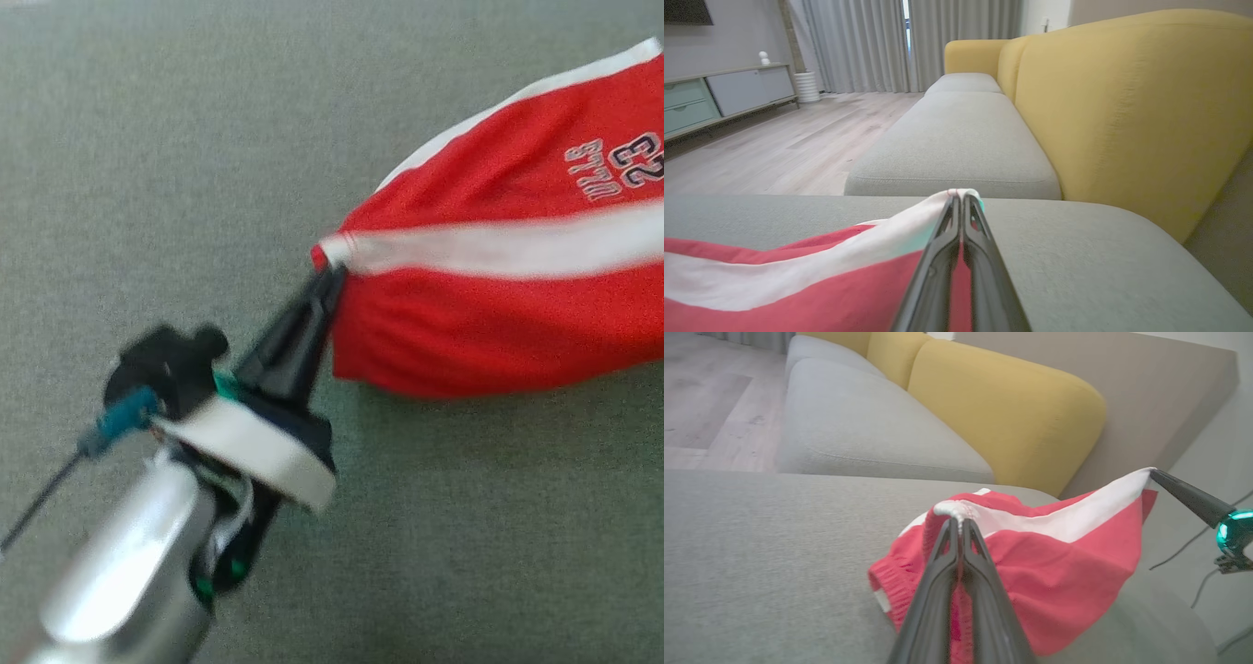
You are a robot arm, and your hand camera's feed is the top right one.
Depth to the wood floor at 779,142, please. Reply in plain English. Looks like 171.3 centimetres.
From this vantage point, how far off is the point at 1069,284? Reply in plain English. About 25.1 centimetres from the camera.
What is the depth value of the point at 997,205? Reply in plain English. Estimated at 39.5 centimetres.
distance from the wood floor at 779,142 to the point at 1176,250? Reply in plain English. The distance is about 223.3 centimetres.
what's the real distance the point at 1051,45 to the point at 997,205
Reply in plain English. Looks like 71.1 centimetres.
Ranking the point at 844,163 and the point at 1044,178 by distance from the camera, which comes out farther? Reply in plain English. My answer is the point at 844,163.
